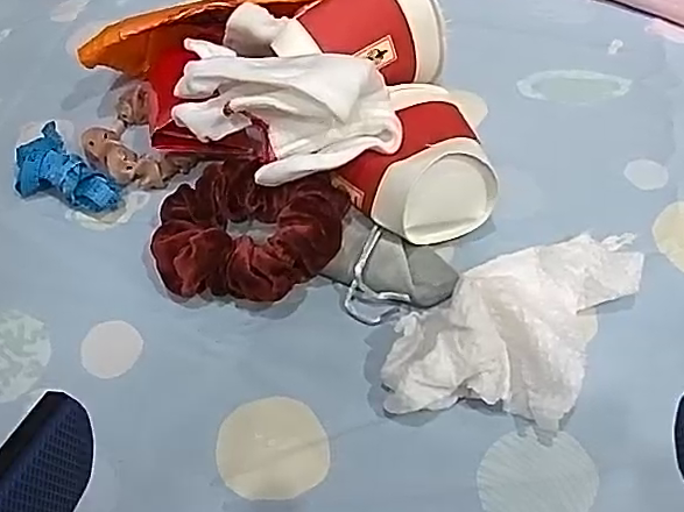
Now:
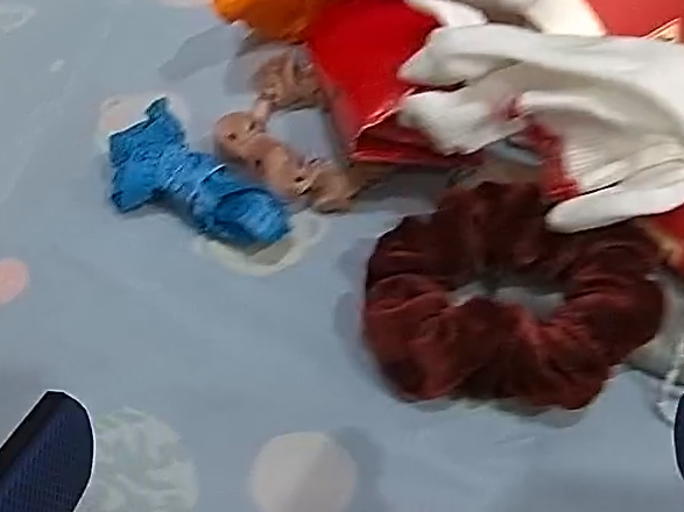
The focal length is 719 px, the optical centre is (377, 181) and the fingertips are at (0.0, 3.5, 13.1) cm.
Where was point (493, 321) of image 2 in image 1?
[218, 243]
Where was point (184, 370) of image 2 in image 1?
[52, 287]
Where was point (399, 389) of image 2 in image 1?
[172, 292]
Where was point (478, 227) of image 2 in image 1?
[220, 187]
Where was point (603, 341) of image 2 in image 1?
[291, 256]
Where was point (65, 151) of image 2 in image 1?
out of view
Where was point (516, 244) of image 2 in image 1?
[244, 197]
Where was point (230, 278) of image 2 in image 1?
[86, 232]
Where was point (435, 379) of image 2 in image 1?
[185, 282]
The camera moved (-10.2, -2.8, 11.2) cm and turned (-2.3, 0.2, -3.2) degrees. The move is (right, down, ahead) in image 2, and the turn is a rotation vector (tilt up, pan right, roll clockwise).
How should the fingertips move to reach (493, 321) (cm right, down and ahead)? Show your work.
Same point in image 1: (218, 243)
Lens distortion: small
Corrected for the turn = (218, 243) rotated by (2.3, -0.2, 3.2) degrees = (213, 205)
Disparity in x = 213 - 493 = -280 px
Pixels from centre = 213 - 377 = -164 px
Depth = (focal length * move right - pixels from centre * move ahead) / disparity = (719 * (-10.2) - (-164) * 11.2) / (-280) = (-7333.8 - (-1836.8)) / (-280) = -5497 / (-280) = 19.6 cm
Right of the camera = (x - centre x) * depth / focal length = (493 - 377) * 19.6 / 719 = 3.2 cm
Down from the camera = (y - centre y) * depth / focal length = (321 - 181) * 19.6 / 719 = 3.8 cm
From the fingertips = (right, down, depth) - fingertips = (3.2, 3.8, 19.6) - (0.0, 3.5, 13.1) = (3.2, 0.3, 6.5) cm
Is that point where the fingertips would close? no
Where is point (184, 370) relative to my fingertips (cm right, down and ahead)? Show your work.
Same point in image 1: (52, 287)
Lens distortion: too large to triangulate
Depth by eye ~ 21.0 cm
Right of the camera ~ -5.9 cm
Down from the camera ~ 5.8 cm
From the fingertips = (right, down, depth) - fingertips = (-5.9, 5.8, 21.0) - (0.0, 3.5, 13.1) = (-5.9, 2.3, 7.9) cm
Is that point where the fingertips would close? no
